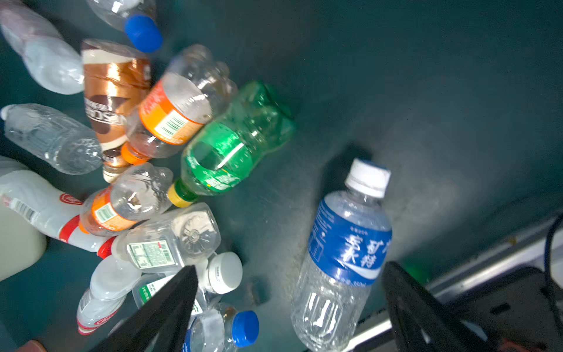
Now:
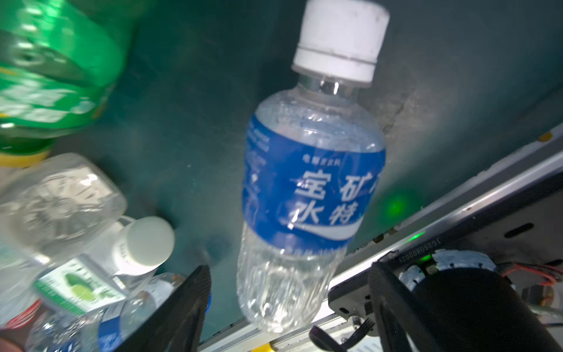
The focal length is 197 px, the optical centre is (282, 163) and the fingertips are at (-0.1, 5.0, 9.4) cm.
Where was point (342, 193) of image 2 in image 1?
[368, 249]
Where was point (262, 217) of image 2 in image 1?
[324, 257]
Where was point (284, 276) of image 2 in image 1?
[331, 298]
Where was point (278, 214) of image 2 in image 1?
[334, 255]
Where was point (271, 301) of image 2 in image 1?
[318, 320]
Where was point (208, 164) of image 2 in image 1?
[279, 222]
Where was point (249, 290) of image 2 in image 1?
[303, 311]
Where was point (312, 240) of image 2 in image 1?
[351, 274]
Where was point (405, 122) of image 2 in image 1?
[408, 216]
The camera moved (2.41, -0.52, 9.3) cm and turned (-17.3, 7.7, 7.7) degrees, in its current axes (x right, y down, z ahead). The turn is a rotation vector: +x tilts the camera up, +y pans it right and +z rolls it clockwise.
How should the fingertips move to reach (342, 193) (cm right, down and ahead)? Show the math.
Match in image 1: (368, 249)
Lens distortion: small, but non-square pixels can throw off triangulation
Depth ≈ 7.7 cm
Right of the camera = (x − centre x) × depth / focal length = (342 − 282) × 7.7 / 197 = 2.3 cm
Down from the camera = (y − centre y) × depth / focal length = (193 − 163) × 7.7 / 197 = 1.2 cm
Offset = (right, down, depth) − fingertips = (2.3, 1.2, 7.7) − (-0.1, 5.0, 9.4) = (2.4, -3.8, -1.7) cm
Between the fingers? no
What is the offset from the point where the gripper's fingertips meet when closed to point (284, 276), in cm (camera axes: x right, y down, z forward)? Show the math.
Match in image 1: (331, 298)
Lens distortion: small
With the camera's turn undone = (331, 298) rotated by (17.3, -7.7, -7.7) degrees = (310, 217)
Parallax in y = 217 − 276 = -59 px
Pixels from centre = 217 − 163 = 54 px
Depth = (focal length × move down − pixels from centre × move ahead) / parallax = (197 × (-0.52) − 54 × 9.3) / (-59) = (-102.44 − 502.2) / (-59) = -604.64 / (-59) = 10.2 cm
Right of the camera ≈ 0.1 cm
Down from the camera ≈ 5.5 cm
Offset = (right, down, depth) − fingertips = (0.1, 5.5, 10.2) − (-0.1, 5.0, 9.4) = (0.2, 0.5, 0.8) cm
Between the fingers? yes
